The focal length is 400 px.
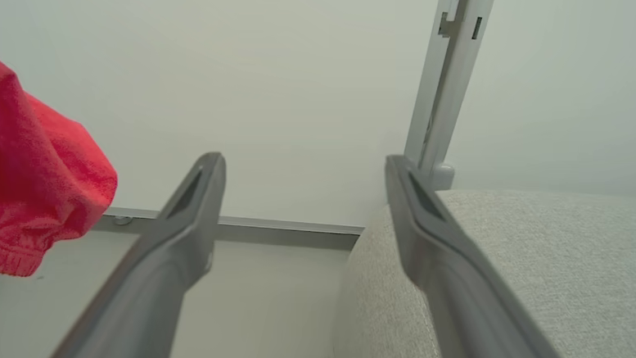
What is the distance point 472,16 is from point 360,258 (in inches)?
16.61

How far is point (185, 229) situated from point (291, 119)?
632mm

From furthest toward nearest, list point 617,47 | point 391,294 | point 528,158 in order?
point 528,158, point 617,47, point 391,294

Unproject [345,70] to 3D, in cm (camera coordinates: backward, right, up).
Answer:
(-66.2, 4.7, 18.0)

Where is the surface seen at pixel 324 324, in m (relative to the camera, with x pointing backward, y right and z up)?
(-0.711, 0.012, -0.256)

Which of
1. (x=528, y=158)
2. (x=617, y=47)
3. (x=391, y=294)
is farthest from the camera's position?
(x=528, y=158)

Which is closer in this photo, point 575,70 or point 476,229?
point 476,229

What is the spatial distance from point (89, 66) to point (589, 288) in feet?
2.404

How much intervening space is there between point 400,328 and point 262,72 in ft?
1.538

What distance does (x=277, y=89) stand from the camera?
0.675 meters

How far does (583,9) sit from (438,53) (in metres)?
0.222

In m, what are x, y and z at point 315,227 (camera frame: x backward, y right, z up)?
(-0.825, -0.005, -0.099)

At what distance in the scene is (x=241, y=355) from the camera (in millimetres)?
641

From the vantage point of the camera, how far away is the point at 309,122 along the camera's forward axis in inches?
27.80

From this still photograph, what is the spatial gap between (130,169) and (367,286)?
543mm

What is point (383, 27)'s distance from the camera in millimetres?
628

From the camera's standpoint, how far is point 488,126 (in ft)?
2.344

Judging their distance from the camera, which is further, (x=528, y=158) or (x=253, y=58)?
(x=528, y=158)

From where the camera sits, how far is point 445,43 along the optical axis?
64.2 centimetres

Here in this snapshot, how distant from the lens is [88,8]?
0.596m

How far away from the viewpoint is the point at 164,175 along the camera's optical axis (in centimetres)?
75.3

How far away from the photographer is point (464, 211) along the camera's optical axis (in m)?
0.421

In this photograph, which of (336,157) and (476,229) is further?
(336,157)
